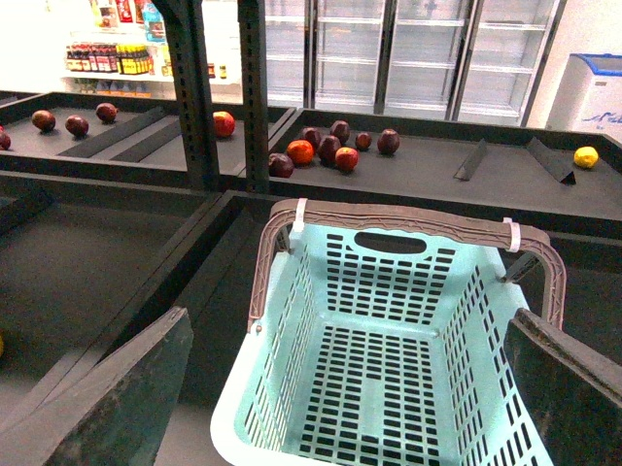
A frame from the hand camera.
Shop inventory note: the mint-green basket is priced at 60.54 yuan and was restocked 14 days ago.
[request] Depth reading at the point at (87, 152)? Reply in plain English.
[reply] The distance between the lens and the point at (87, 152) is 53.4 inches.
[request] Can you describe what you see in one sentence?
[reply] A pale mint-green perforated basket with a brown-wrapped handle sits empty among dark display bins, with red, orange and yellow round fruit-like items scattered behind it and shelves of bottles or jars in the background.
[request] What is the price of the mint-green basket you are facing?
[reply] 60.54 yuan
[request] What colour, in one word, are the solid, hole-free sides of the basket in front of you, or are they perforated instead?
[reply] Perforated
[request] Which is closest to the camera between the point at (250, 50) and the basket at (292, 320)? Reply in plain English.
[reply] Between the point at (250, 50) and the basket at (292, 320), the one closer to the camera is the basket at (292, 320).
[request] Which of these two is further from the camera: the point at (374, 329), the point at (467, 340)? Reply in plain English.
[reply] Of the point at (374, 329) and the point at (467, 340), the more remote from the camera is the point at (374, 329).
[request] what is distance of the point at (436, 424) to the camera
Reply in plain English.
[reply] The distance between the lens and the point at (436, 424) is 19.9 inches.
